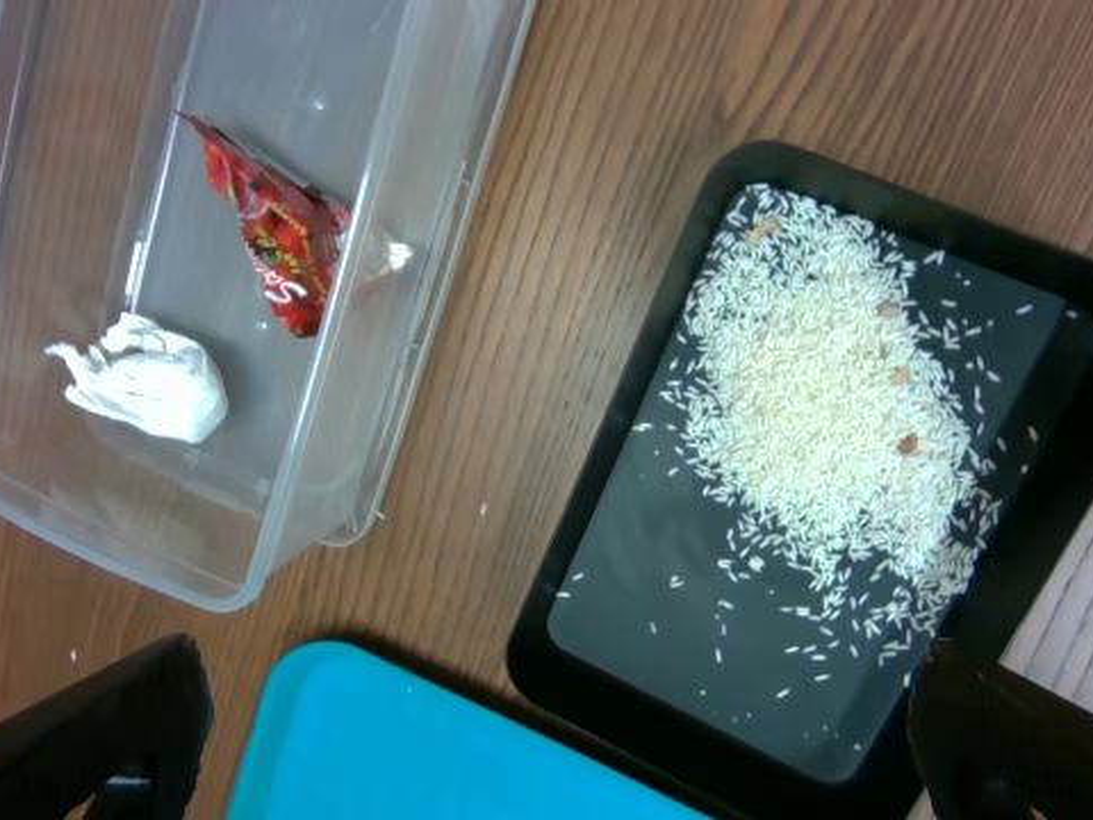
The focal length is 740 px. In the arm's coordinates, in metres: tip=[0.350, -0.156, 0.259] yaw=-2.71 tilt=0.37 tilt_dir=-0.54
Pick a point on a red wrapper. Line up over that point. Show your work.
Red wrapper: pixel (292, 217)
Spot straight below the gripper: (676, 411)
Error right in the image: about -0.176 m
Error up in the image: about 0.090 m
Image right, in the arm's axes = (cos(yaw), sin(yaw)) = (cos(-2.71), sin(-2.71)) = (-0.908, -0.418)
Image up, in the arm's axes = (-sin(yaw), cos(yaw)) = (0.418, -0.908)
Move = error right * image right + error up * image up = -0.176 * (-0.908, -0.418) + 0.090 * (0.418, -0.908) = (0.197, -0.008) m
Target = tip + move = (0.350, -0.156) + (0.197, -0.008) = (0.547, -0.164) m
Length of the move = sqrt(0.197^2 + (-0.008)^2) = 0.197 m
Lined up already (within 0.02 m)? 0.197 >= 0.02, so no
